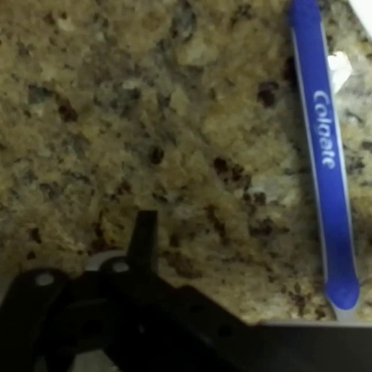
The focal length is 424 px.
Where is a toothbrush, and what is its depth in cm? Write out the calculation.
Pixel: (326, 143)
Opposite edges: (310, 158), (342, 154)
Apparent size = sqrt((342 - 310)^2 + (158 - 154)^2) = 32 px
Physical size ≈ 1.0 cm
Distance from the camera = focal length * physical size / apparent size = 424 * 1.0 / 32 = 13.2 cm
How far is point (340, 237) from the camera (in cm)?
14.6
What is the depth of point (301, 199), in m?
0.155
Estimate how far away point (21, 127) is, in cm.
15.7
